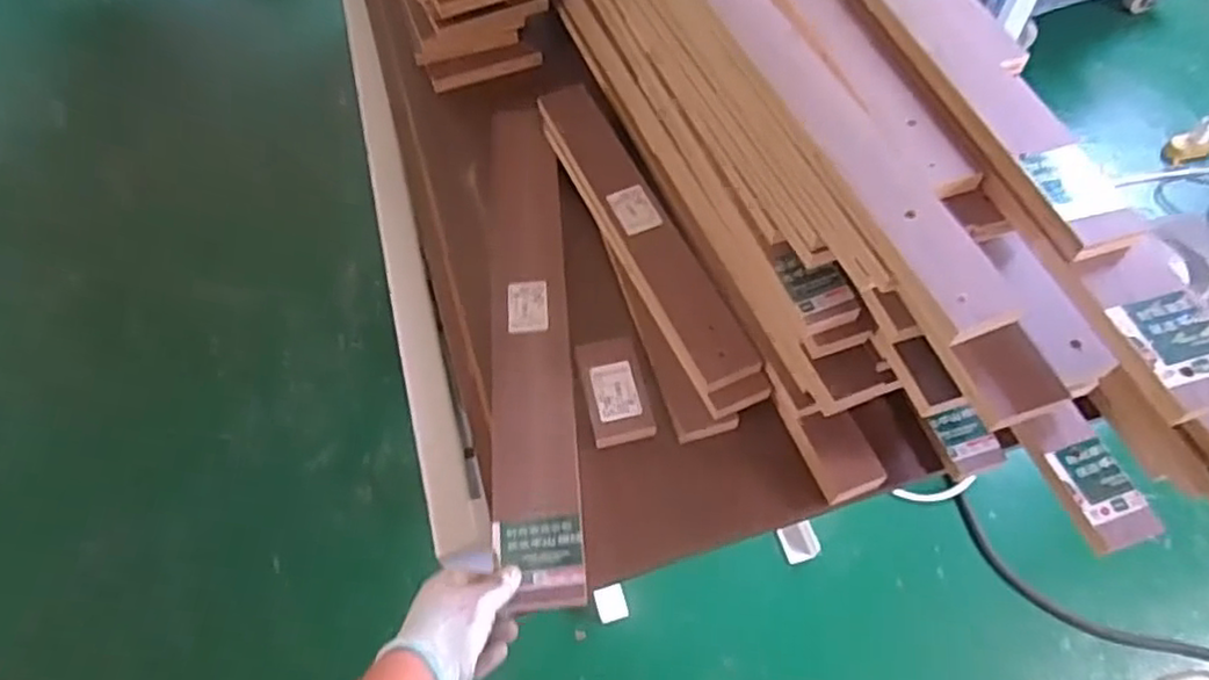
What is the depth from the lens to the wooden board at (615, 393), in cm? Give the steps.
Opposite edges: (602, 340), (627, 443)
Physical size across the line of sight ≈ 10.4 cm
Size in pixels = √((627 - 602)² + (443 - 340)²) = 106 px
Focal length ≈ 760 px
Distance = focal length · physical size / size in pixels = 760 · 10.4 / 106 = 74.6 cm
